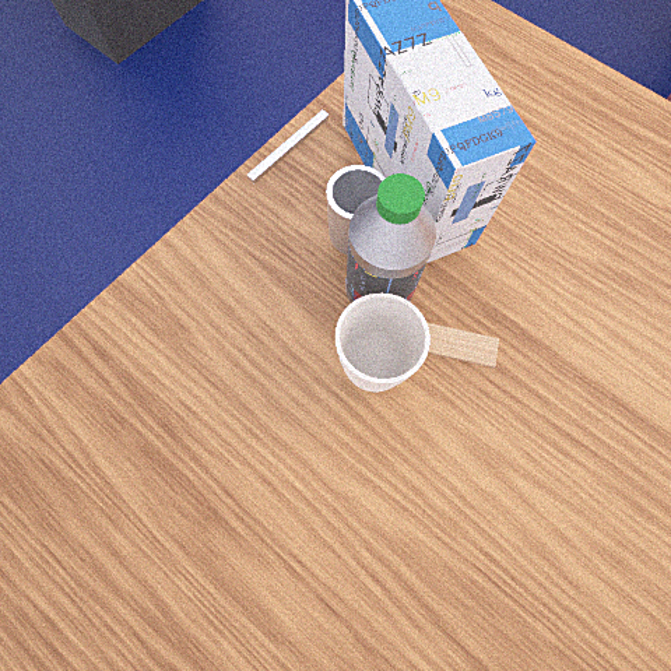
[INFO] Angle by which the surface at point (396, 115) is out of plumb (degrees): 0
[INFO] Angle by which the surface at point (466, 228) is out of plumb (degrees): 0
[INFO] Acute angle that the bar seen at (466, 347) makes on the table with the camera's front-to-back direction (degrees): 77
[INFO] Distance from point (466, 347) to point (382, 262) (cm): 14
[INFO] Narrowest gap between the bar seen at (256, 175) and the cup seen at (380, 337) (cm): 19
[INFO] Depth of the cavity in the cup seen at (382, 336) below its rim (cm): 6
